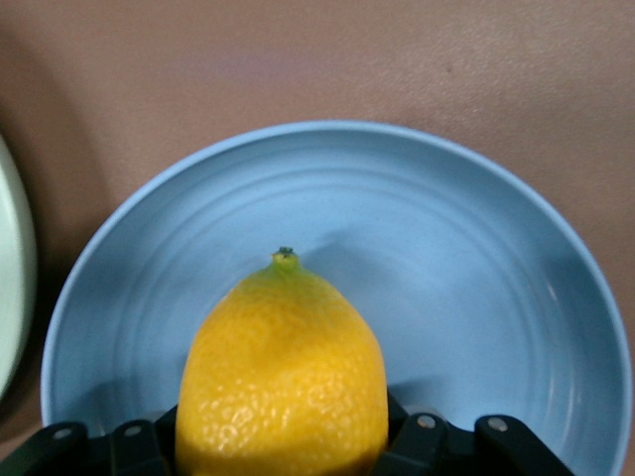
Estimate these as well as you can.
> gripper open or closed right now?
It's partly open, with the fruit between its fingers.
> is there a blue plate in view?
yes, there is
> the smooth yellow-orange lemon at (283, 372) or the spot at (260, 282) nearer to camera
smooth yellow-orange lemon at (283, 372)
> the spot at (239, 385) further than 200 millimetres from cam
No.
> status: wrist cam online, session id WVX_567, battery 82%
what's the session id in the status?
WVX_567
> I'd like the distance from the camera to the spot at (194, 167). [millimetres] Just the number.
117
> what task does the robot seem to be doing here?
picking or placing a lemon
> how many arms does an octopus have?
eight arms
